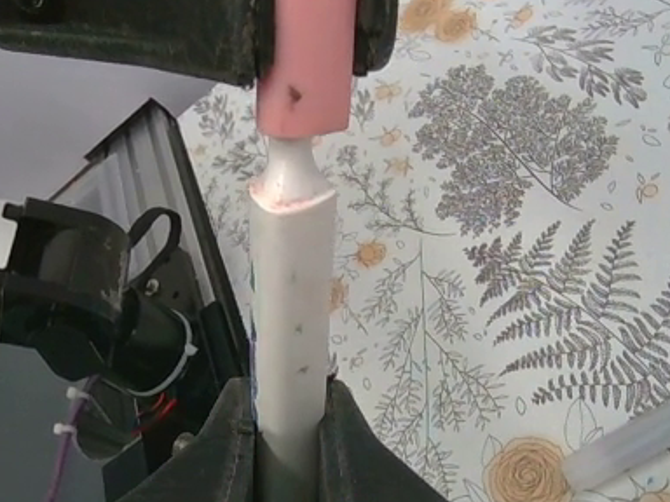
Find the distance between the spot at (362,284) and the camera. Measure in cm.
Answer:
42.8 cm
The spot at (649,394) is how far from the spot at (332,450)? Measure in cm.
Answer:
25.2 cm
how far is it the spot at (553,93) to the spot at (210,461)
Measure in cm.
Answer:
38.5 cm
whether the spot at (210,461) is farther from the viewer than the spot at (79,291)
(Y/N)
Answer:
N
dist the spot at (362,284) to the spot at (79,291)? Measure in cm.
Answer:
16.8 cm
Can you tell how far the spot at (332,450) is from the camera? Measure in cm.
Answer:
10.0 cm
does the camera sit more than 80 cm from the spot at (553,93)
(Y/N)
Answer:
N
